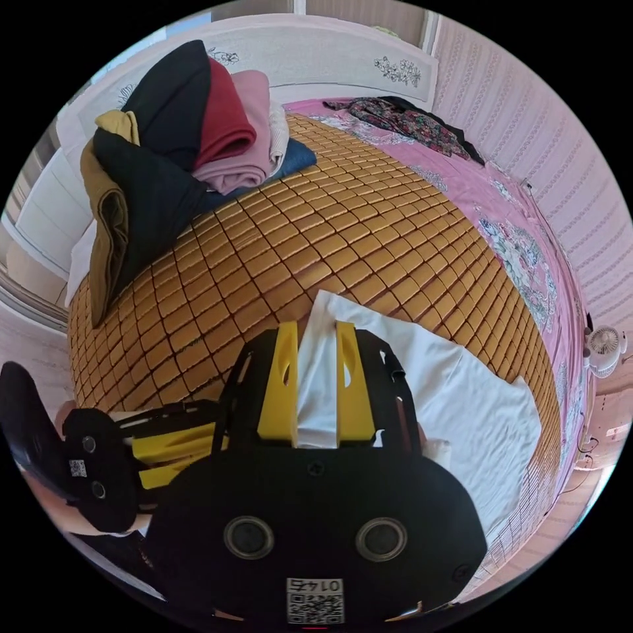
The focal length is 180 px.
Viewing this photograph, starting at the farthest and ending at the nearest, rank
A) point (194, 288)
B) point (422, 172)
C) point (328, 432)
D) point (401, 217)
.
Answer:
1. point (422, 172)
2. point (401, 217)
3. point (194, 288)
4. point (328, 432)

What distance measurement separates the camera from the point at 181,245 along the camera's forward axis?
0.622 ft

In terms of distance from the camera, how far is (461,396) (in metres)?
0.155

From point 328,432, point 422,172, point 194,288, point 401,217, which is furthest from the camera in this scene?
point 422,172

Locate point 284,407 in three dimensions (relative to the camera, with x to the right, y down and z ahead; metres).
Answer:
(-0.012, 0.033, 0.066)

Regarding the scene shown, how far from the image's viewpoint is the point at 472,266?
0.681ft

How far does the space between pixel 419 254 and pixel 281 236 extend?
6.67 inches

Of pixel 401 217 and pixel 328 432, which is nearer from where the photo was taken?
pixel 328 432

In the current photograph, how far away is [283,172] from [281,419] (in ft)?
0.950

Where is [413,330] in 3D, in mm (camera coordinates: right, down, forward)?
(96, 7, 169)

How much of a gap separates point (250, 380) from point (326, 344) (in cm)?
9.4

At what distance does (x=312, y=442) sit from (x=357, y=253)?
192 millimetres

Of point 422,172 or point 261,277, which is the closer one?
point 261,277

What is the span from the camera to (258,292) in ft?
0.573

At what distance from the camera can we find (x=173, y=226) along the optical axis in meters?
0.152

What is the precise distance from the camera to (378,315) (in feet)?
0.563

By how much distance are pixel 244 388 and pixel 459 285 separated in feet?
0.846

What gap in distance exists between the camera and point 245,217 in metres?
0.203

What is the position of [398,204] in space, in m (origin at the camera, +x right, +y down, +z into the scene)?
(0.122, -0.176, 0.226)

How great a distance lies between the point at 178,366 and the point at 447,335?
28.2cm

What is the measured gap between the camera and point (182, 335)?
6.22 inches

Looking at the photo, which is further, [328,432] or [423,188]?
[423,188]

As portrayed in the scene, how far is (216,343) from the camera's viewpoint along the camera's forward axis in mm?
159
